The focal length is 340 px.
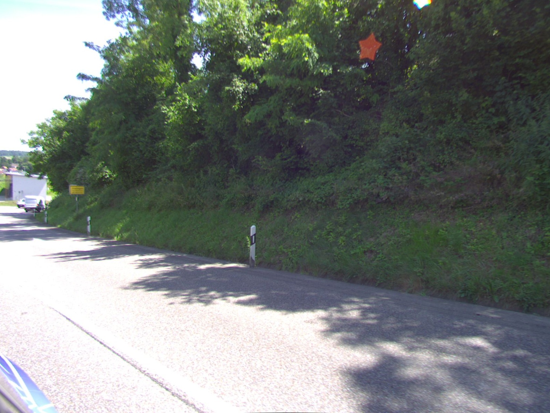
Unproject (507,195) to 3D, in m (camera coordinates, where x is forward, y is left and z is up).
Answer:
(6.55, -4.57, 0.21)

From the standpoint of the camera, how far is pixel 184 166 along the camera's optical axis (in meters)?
19.5

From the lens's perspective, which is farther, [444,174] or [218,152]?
[218,152]

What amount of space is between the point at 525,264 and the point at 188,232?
1075 centimetres

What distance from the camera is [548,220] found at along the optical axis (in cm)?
569

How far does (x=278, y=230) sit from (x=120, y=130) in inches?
671

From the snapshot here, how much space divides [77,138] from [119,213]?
27048mm

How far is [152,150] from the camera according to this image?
69.8 ft

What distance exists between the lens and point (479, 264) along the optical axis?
18.9 ft

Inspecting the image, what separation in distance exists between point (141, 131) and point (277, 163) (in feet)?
42.7

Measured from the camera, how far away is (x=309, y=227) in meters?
9.33

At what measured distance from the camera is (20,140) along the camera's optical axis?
2044 inches

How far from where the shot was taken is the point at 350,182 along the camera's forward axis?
29.1ft

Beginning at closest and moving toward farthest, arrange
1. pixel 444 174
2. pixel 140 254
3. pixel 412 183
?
pixel 444 174
pixel 412 183
pixel 140 254

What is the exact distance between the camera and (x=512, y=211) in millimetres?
6216

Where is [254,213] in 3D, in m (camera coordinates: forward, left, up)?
(11.84, 0.70, -0.25)

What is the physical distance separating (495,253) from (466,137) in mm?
3741

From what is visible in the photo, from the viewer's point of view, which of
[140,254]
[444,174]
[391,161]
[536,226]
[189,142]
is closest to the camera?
[536,226]

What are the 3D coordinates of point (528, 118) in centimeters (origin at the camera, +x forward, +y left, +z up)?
(731, -559, 187)

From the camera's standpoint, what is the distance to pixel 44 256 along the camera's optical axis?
439 inches

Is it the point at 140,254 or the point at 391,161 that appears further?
the point at 140,254

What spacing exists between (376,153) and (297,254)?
380cm

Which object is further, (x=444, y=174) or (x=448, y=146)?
(x=448, y=146)
